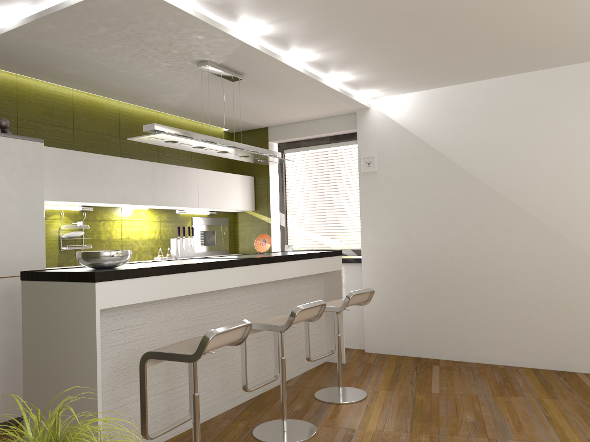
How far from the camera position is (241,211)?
6.54 meters

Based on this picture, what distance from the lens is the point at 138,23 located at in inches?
128

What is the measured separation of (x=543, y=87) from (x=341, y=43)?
6.88ft

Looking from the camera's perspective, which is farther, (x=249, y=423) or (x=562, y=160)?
(x=562, y=160)

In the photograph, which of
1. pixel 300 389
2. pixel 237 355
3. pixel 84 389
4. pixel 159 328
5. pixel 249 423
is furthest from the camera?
pixel 300 389

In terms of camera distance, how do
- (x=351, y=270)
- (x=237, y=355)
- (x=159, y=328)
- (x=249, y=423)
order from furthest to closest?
(x=351, y=270) > (x=237, y=355) > (x=249, y=423) > (x=159, y=328)

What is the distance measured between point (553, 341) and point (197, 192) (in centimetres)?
380

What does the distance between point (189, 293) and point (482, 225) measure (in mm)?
3058

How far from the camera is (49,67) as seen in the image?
3987 millimetres

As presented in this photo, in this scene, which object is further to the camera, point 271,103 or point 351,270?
point 351,270

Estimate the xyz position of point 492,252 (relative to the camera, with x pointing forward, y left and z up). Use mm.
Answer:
(4914, -1898, -308)

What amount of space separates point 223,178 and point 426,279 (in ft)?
8.33

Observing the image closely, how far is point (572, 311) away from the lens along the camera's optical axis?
457 centimetres

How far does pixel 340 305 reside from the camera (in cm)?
397

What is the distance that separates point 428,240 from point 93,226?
3.29 m

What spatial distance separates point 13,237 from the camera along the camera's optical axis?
12.0ft

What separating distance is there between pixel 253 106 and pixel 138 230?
1751 millimetres

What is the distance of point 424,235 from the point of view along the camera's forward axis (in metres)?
5.25

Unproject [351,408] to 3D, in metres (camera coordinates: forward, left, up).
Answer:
(3.77, -0.41, -1.39)

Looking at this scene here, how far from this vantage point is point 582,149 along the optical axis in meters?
4.54

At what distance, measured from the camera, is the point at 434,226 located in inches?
205

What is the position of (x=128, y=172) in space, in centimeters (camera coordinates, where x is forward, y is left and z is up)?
(474, 154, 45)
